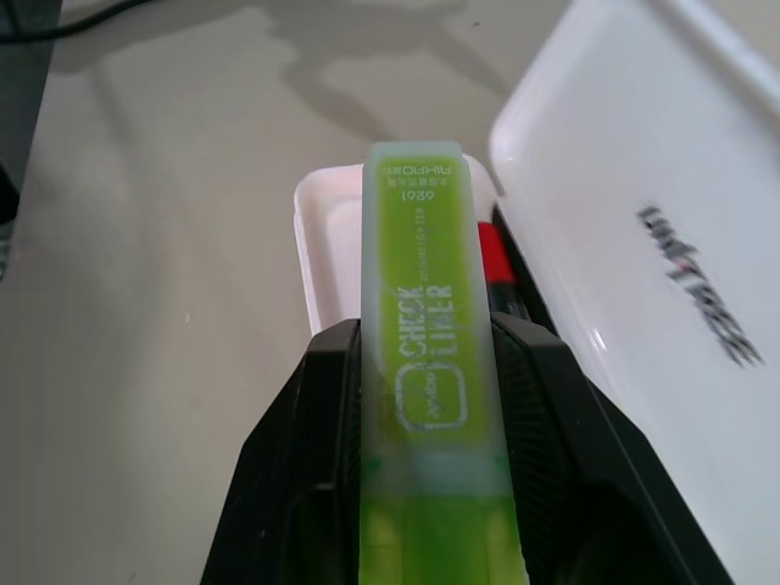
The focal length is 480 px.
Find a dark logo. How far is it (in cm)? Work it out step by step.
Pixel: (686, 273)
Edges: (648, 206), (743, 365)
Size in the image = sqrt((743 - 648)^2 + (365 - 206)^2) = 185 px
Real size ≈ 5.1 cm
Depth = focal length * real size / size in the image = 480 * 5.1 / 185 = 13.2 cm
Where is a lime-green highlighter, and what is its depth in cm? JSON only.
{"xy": [436, 505], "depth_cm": 7.4}
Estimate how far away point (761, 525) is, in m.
0.115
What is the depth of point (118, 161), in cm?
23.1
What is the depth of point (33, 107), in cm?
25.1
